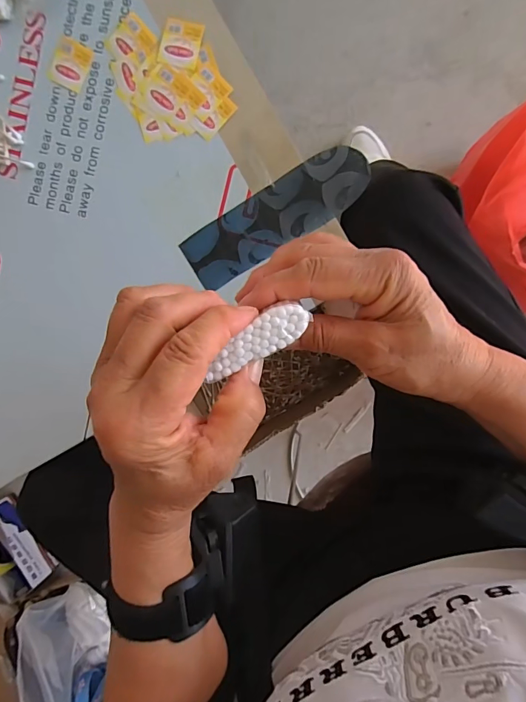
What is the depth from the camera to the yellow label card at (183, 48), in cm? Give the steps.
Edges: (186, 20), (174, 68)
Actual size parallel to the image plane ≈ 4.8 cm
Size in the image = √((186 - 174)² + (68 - 20)²) = 49 px
Focal length ≈ 400 px
Distance = focal length × actual size / size in the image = 400 × 4.8 / 49 = 39.2 cm
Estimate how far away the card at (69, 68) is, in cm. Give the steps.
Edges: (80, 42), (61, 86)
Actual size parallel to the image plane ≈ 4.9 cm
Size in the image = √((80 - 61)² + (86 - 42)²) = 48 px
Distance = focal length × actual size / size in the image = 400 × 4.9 / 48 = 40.8 cm
